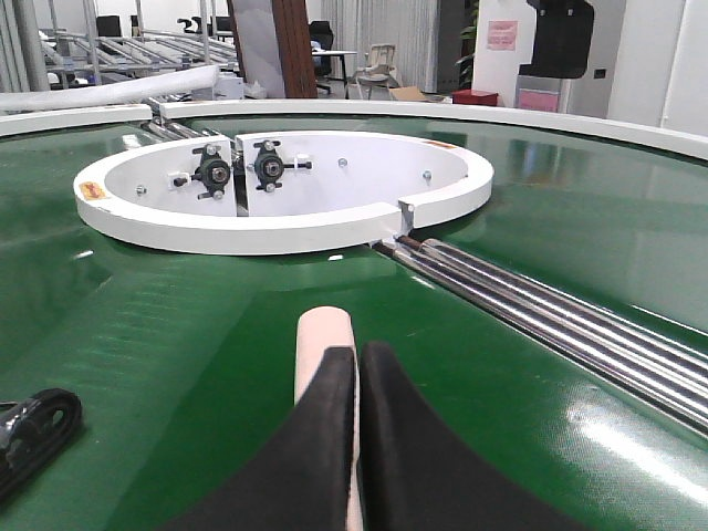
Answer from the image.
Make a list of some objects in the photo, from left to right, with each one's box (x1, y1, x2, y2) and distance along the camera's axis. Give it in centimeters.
black plastic part: [0, 388, 82, 502], 33.3 cm
black metal valve: [192, 144, 231, 199], 104.8 cm
silver metal rod: [386, 244, 708, 435], 40.4 cm

